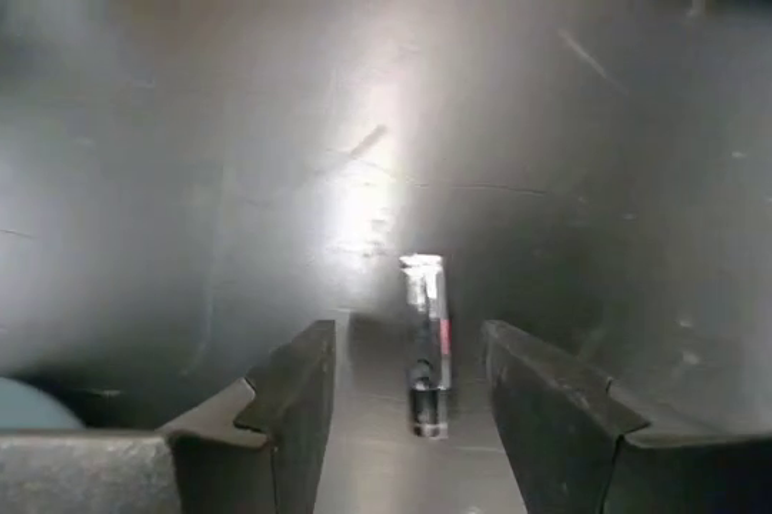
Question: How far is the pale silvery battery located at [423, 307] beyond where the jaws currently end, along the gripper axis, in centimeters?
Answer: approximately 1.6 centimeters

